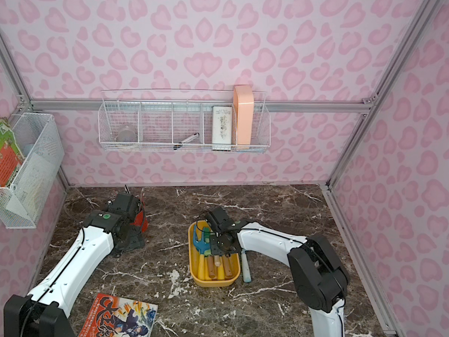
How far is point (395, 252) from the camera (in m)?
0.921
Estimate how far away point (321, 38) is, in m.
0.835
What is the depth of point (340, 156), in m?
1.153
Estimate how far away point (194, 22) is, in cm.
80.6
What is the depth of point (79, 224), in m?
1.103
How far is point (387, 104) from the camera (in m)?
0.938
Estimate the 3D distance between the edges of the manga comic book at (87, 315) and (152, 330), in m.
0.210
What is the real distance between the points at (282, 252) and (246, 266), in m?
0.385
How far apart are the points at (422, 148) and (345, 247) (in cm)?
40.0
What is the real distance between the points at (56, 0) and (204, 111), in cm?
52.3
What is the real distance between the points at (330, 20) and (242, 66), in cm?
26.5
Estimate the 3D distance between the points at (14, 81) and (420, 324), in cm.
144.4
